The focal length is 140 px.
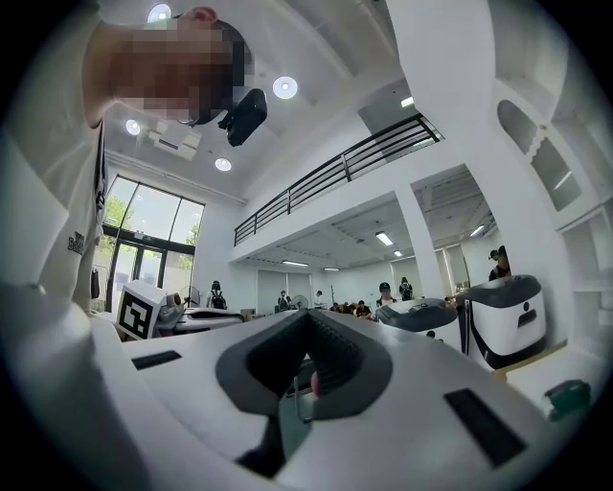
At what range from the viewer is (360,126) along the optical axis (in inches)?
104.92

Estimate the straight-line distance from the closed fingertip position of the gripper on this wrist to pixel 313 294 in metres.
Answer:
7.190

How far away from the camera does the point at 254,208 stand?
4.924 m

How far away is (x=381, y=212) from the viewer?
8.834 ft

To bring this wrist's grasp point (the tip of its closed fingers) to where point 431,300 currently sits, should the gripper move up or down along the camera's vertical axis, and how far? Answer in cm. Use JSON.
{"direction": "down", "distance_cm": 39.2}

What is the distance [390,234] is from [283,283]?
4878 millimetres

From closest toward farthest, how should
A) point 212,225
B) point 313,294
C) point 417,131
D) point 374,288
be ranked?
point 417,131, point 212,225, point 374,288, point 313,294

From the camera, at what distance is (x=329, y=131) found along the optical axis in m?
3.264

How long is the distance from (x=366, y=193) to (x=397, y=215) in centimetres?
135.8

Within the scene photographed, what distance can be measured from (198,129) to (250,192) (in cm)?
291.9

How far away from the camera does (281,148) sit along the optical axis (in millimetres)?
4027

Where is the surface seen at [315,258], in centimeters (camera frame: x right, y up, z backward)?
(25.4, -72.2, -569.1)

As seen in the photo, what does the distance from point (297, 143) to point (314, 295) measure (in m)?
6.353

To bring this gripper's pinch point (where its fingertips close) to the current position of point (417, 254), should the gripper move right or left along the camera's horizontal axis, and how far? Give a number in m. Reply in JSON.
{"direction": "right", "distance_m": 1.226}

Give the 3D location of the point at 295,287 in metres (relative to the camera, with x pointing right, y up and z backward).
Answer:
(-0.656, -2.248, -6.708)

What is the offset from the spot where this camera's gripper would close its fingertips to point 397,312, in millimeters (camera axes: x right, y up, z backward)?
(576, -413, -691)

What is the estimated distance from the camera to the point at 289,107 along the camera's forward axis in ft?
10.339

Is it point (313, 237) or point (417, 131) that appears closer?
point (417, 131)

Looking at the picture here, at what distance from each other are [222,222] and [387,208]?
18.093 feet

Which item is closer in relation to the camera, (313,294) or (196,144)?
(196,144)

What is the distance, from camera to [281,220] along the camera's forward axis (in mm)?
3236

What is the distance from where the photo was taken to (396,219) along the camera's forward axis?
293.2cm

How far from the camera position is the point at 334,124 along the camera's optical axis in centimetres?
318.4

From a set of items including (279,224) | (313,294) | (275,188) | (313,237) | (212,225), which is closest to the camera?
(279,224)

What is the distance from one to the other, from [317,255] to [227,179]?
4.595m

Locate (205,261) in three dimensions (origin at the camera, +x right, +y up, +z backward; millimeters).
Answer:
(-3579, -728, -4343)

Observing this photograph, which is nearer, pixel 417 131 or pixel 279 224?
pixel 417 131
